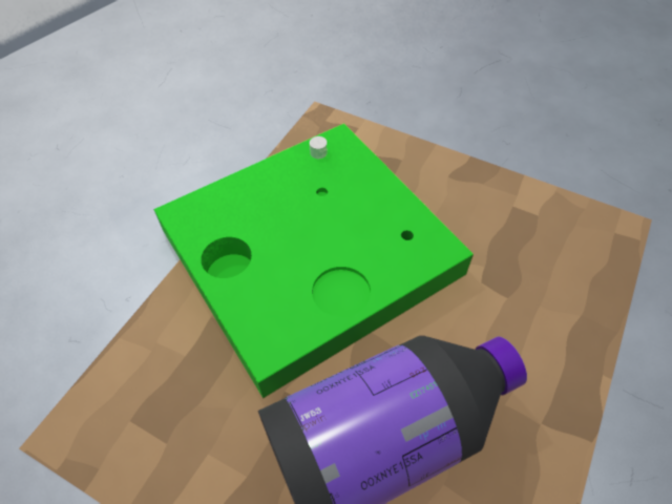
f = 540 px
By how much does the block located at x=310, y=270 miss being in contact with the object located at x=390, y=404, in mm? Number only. 21
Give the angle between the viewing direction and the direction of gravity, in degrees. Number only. 35
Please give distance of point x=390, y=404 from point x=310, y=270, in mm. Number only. 121
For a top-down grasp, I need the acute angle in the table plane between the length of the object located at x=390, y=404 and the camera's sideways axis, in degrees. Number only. 26
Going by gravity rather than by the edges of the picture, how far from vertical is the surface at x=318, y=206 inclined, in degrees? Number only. 90
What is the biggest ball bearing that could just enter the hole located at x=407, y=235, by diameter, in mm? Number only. 9
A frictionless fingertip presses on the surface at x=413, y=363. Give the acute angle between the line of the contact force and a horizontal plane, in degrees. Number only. 69
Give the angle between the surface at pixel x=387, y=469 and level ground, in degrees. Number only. 48
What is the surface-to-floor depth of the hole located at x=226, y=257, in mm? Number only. 21
